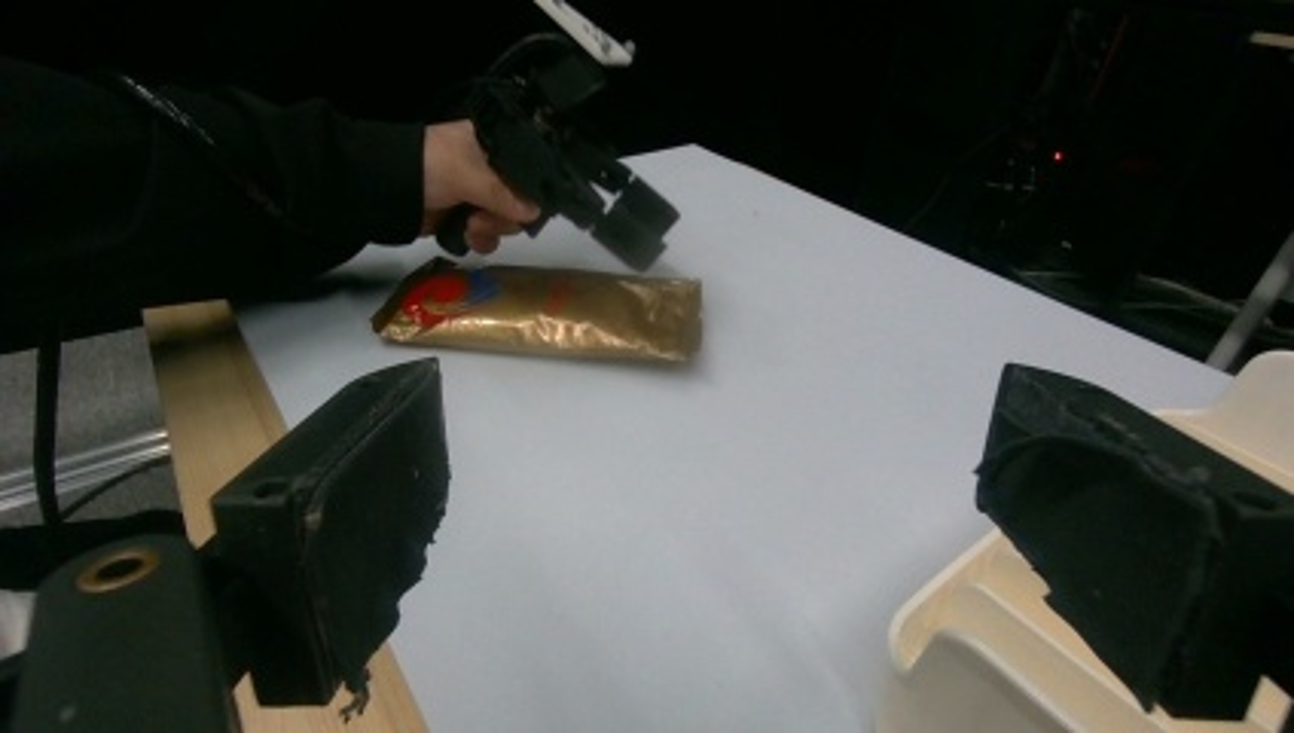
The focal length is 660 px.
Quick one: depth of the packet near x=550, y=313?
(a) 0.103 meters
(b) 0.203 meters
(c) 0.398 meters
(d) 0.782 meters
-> c
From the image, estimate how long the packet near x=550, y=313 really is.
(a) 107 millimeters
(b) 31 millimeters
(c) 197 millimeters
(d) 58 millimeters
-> c
